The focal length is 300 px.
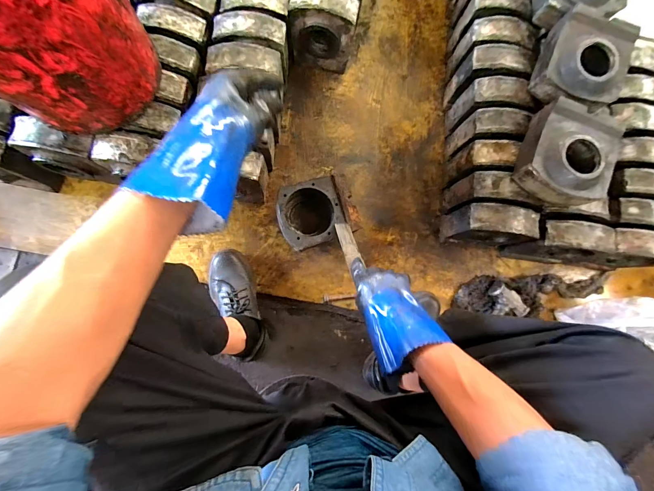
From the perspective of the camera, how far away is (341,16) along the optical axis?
2.209 feet

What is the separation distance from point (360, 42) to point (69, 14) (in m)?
0.721

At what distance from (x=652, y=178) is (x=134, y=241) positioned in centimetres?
106.3

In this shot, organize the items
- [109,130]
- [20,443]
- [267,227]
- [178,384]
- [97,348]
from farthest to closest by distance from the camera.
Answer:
1. [267,227]
2. [109,130]
3. [178,384]
4. [97,348]
5. [20,443]

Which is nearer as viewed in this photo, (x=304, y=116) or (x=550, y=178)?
(x=550, y=178)

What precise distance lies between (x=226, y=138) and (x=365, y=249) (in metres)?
0.560

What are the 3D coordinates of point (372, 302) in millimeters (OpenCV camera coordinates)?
(75, 93, 488)

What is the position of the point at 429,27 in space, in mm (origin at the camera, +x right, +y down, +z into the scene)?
(316, -672, 906)

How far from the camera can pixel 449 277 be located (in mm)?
818

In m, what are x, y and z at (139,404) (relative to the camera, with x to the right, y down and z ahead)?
(-0.189, 0.160, 0.298)

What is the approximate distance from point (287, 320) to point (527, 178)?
637 mm

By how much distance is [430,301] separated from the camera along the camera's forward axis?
74.9cm

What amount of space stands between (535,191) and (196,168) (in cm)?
68.6

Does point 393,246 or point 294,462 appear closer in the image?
point 294,462

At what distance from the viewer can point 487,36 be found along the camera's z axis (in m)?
0.709

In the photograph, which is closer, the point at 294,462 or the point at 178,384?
the point at 294,462

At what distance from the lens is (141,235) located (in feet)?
0.792

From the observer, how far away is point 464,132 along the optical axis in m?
0.747

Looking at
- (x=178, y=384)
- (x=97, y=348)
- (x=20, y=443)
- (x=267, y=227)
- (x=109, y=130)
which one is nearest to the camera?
(x=20, y=443)

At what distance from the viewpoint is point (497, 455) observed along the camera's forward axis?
30.9cm

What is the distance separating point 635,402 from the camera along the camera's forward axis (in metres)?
0.333

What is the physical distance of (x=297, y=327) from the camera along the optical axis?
2.525ft

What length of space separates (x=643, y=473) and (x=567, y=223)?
0.759m
